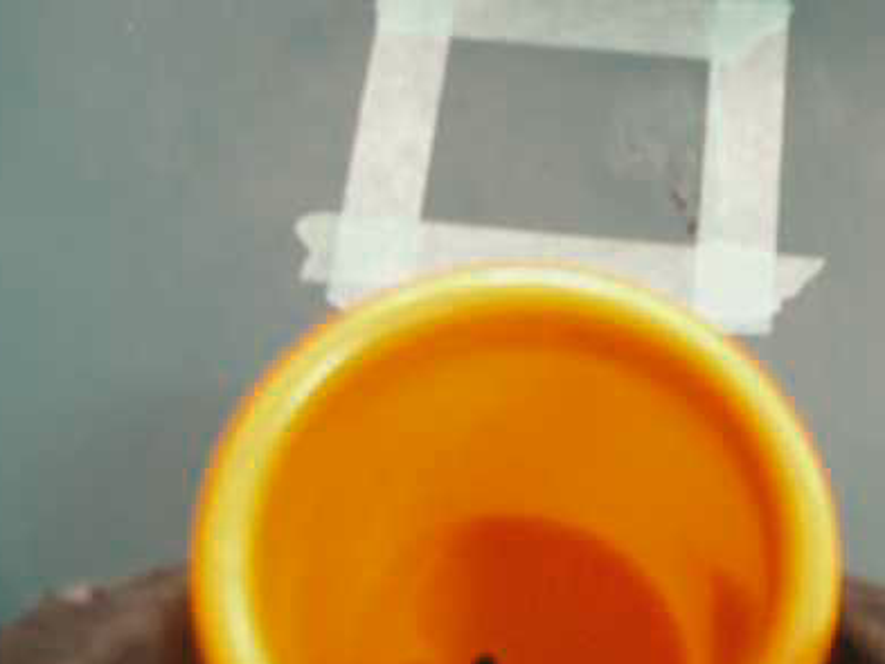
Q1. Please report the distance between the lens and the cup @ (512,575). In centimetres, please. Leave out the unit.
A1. 15.9

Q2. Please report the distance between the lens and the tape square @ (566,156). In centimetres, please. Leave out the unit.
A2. 20.6

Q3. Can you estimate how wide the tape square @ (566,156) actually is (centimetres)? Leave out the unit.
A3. 3.8

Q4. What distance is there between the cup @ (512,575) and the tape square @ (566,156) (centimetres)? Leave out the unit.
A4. 7.6

